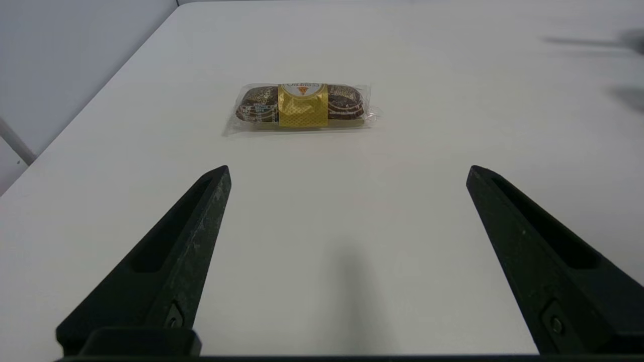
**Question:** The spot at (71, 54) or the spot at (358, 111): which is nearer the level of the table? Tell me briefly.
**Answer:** It's the spot at (358, 111).

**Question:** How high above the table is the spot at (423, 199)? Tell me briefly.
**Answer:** Its height is 0 mm.

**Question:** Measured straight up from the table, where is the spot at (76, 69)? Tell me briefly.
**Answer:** It's 31 mm up.

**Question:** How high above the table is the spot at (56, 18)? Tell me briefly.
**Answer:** It's 74 mm up.

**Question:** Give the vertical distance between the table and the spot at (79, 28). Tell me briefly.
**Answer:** It's 57 mm up.

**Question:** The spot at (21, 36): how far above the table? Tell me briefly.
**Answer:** It's 76 mm up.

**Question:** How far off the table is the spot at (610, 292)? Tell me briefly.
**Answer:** Its height is 108 mm.

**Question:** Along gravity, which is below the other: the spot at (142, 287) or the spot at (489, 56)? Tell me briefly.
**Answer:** The spot at (489, 56) is lower.

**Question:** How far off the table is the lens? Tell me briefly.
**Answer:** The camera is at 175 mm.

